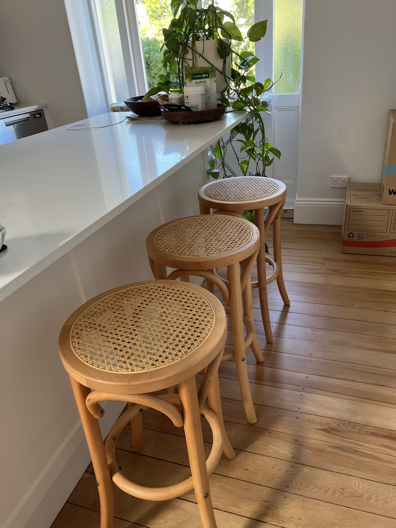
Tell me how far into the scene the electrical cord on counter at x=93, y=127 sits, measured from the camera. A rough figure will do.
Roughly 2.8m.
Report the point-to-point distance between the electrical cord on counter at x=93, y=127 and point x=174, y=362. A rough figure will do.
Roughly 1.6m.
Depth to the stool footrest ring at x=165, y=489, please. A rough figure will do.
Roughly 1.8m.
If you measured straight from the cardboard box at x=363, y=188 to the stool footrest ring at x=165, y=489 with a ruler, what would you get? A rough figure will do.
Roughly 2.4m.
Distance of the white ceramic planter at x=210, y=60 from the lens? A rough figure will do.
Roughly 2.8m.
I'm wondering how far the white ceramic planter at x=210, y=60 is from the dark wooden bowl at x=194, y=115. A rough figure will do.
Roughly 0.3m.
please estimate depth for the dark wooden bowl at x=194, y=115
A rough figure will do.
Roughly 2.7m.
